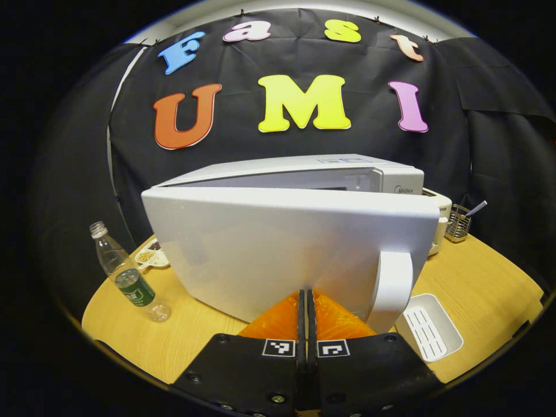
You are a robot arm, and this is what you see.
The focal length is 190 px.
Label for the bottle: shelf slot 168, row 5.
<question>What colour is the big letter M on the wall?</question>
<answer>The big letter M is yellow.</answer>
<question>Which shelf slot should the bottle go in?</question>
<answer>Slot 168.</answer>
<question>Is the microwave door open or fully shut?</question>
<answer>The microwave door is partly open.</answer>
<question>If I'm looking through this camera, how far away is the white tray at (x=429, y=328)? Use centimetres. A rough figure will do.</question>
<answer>14 cm</answer>
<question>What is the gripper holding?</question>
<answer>Nothing that can be seen.</answer>
